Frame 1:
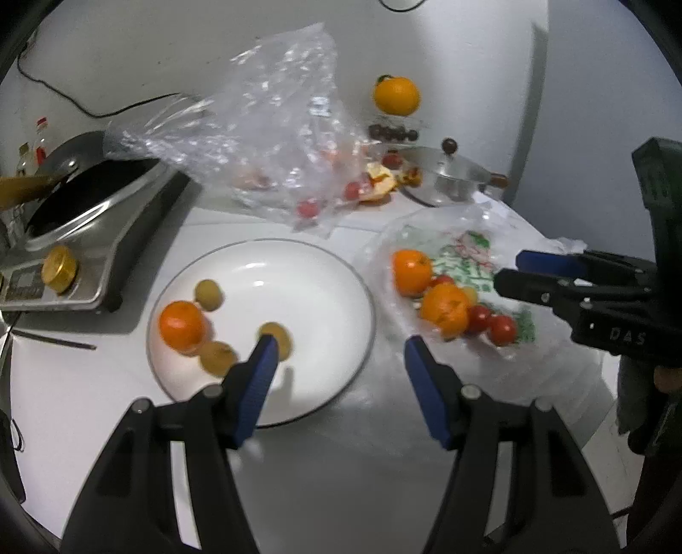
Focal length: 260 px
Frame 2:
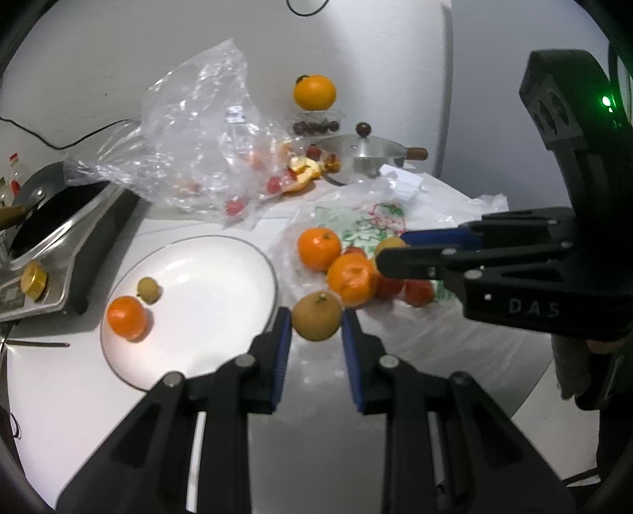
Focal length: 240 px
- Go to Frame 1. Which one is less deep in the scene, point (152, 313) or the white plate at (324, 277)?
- point (152, 313)
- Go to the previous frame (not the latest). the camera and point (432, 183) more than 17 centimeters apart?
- yes
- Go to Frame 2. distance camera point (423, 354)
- 16.8 centimeters
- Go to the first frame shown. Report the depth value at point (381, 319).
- 20.2 centimeters
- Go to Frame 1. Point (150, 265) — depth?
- 25.6 centimeters
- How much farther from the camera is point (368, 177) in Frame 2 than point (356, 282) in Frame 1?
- 17.4 centimeters
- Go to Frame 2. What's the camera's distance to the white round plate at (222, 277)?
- 23.2 centimeters
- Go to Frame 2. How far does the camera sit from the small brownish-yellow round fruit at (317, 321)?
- 11.3 centimeters
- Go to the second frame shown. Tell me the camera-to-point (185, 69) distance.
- 20.4 centimeters
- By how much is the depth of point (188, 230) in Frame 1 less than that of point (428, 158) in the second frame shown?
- 50.1 centimeters
